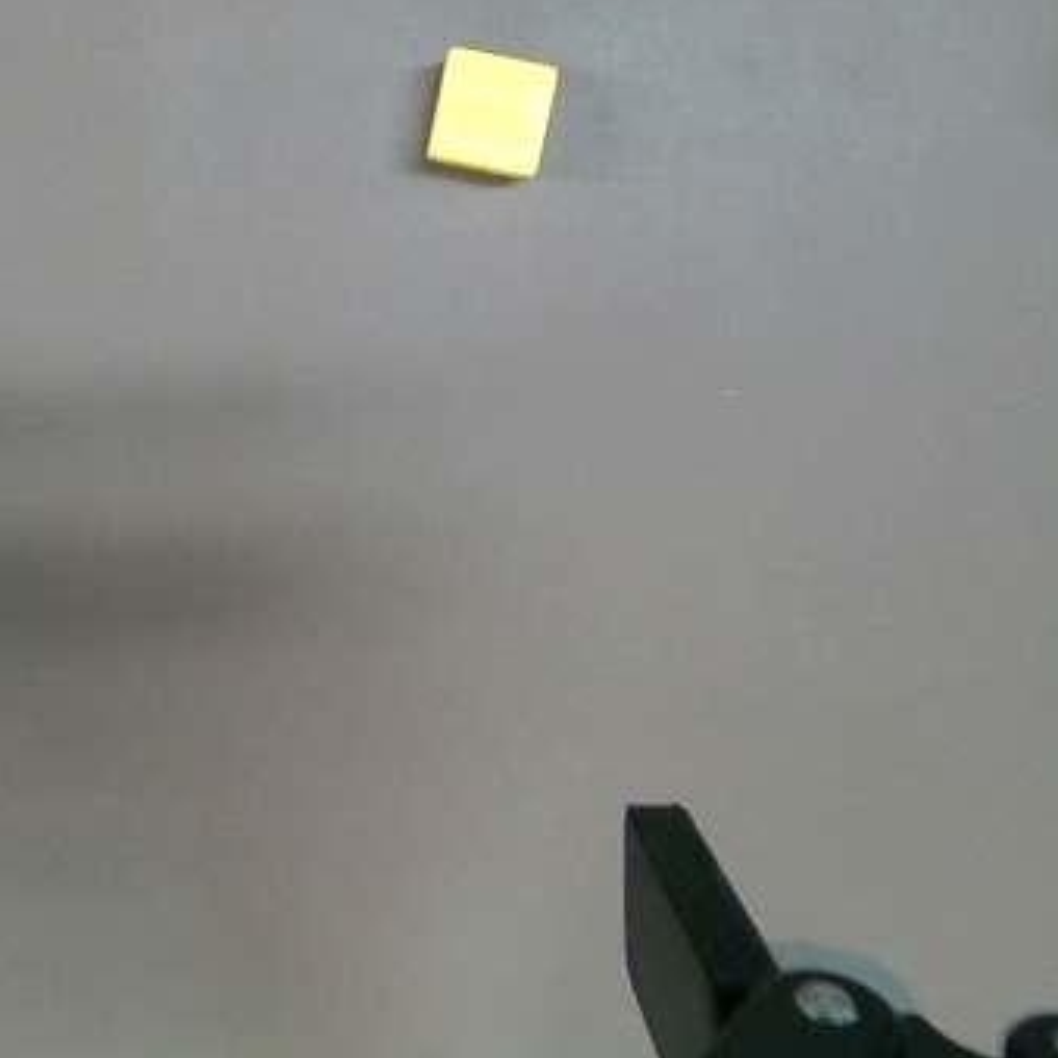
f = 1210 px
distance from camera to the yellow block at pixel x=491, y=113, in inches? The yellow block at pixel x=491, y=113 is at a depth of 21.1 in.
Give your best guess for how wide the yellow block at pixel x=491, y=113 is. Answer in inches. The yellow block at pixel x=491, y=113 is roughly 1.9 in across.
